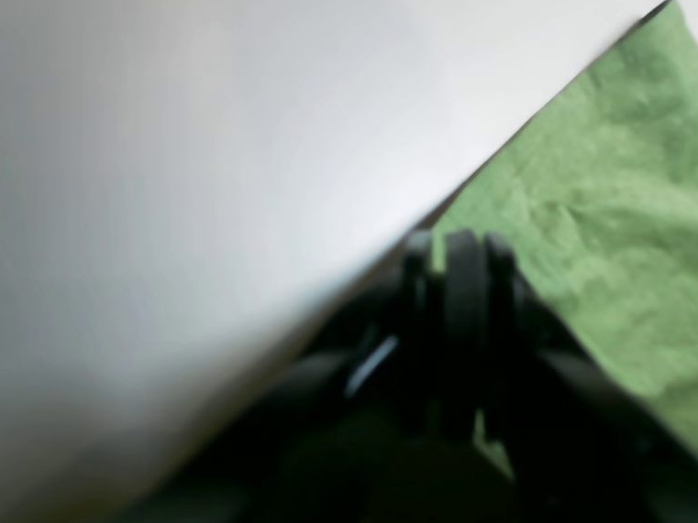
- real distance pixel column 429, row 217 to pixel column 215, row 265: 3.6 in
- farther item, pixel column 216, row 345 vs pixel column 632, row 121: pixel column 632, row 121
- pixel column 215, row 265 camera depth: 7.4 in
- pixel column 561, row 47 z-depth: 11.1 in
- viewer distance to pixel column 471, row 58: 10.0 in
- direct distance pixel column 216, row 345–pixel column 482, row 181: 5.3 in
